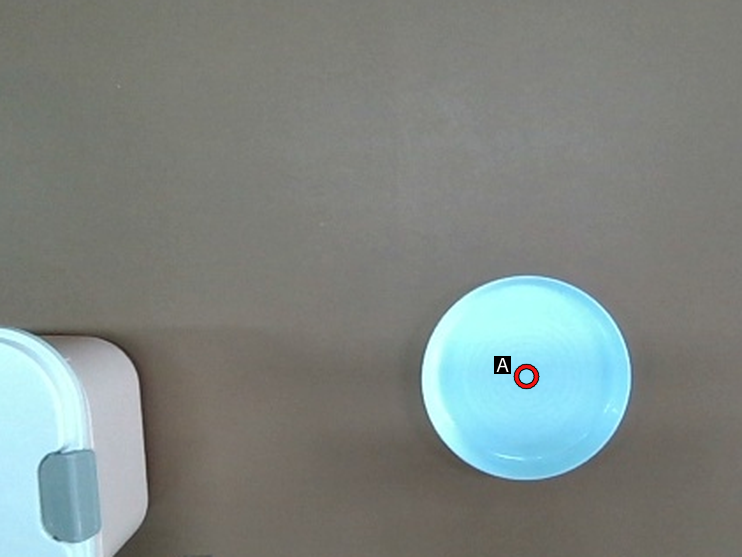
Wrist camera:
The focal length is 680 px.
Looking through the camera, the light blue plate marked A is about 61.1 cm away.
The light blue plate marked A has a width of 18.5 cm.
